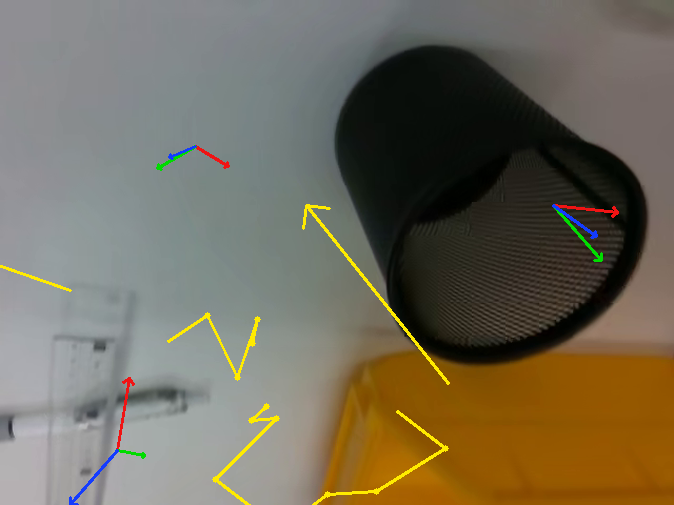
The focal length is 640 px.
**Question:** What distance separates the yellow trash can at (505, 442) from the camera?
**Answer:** 29.1 cm

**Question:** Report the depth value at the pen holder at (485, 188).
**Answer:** 29.1 cm

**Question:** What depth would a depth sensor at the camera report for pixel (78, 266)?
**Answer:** 28.9 cm

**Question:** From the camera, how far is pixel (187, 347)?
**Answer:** 32.5 cm

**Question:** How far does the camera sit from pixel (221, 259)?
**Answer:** 30.1 cm

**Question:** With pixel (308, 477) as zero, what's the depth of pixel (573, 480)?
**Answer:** -12.0 cm

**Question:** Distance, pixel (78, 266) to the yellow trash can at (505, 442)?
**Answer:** 20.7 cm

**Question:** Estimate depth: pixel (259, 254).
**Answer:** 30.4 cm

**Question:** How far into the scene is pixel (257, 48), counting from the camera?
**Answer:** 25.2 cm

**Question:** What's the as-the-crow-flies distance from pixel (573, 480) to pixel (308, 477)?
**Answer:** 17.5 cm

